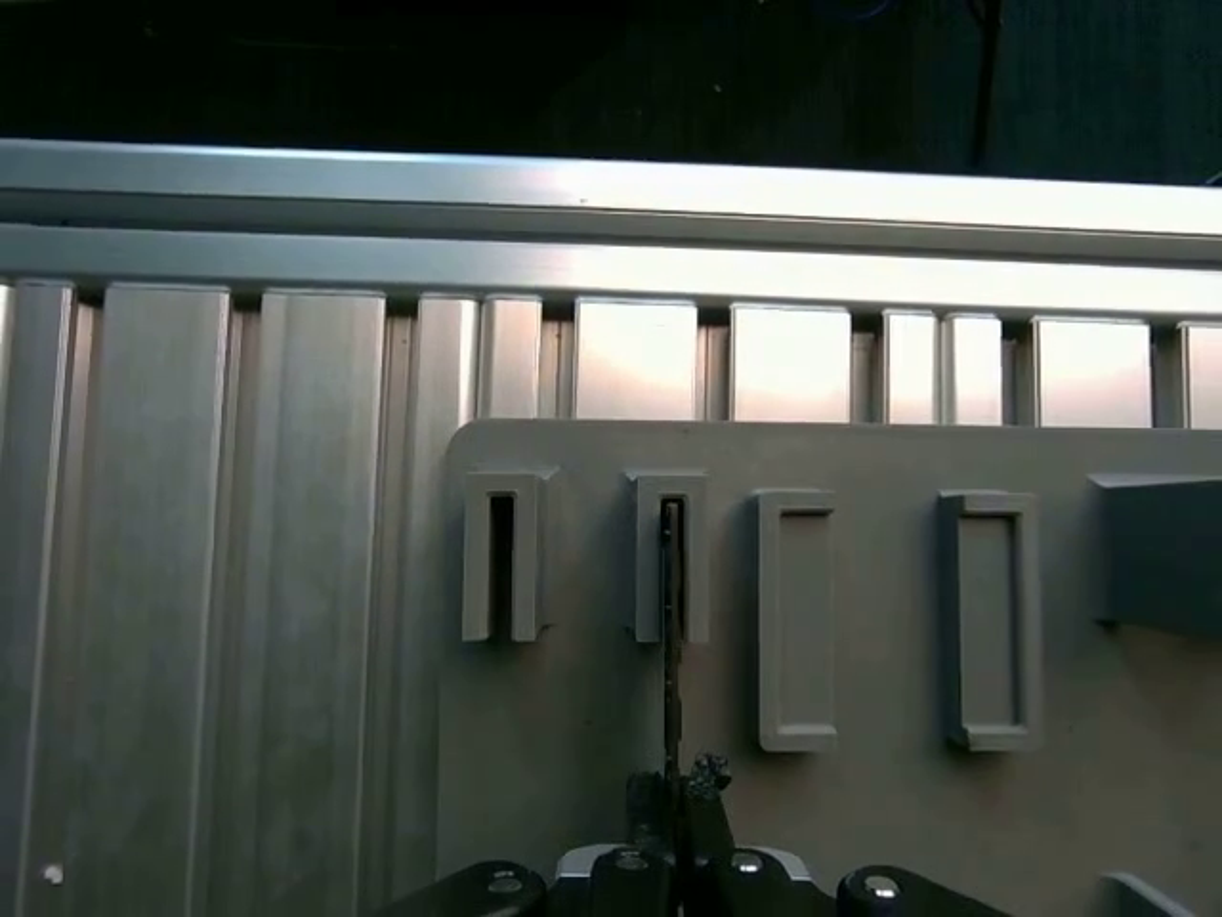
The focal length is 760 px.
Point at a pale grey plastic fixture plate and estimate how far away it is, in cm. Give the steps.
Location: (919, 686)
Edge pixels: (828, 880), (835, 427)
Size in the image = √((835 - 828)² + (880 - 427)²) = 453 px
Physical size ≈ 10.8 cm
Distance = focal length × physical size / size in the image = 760 × 10.8 / 453 = 18.1 cm
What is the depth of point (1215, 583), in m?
0.151
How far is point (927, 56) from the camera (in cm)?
97.7
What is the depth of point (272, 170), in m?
0.188
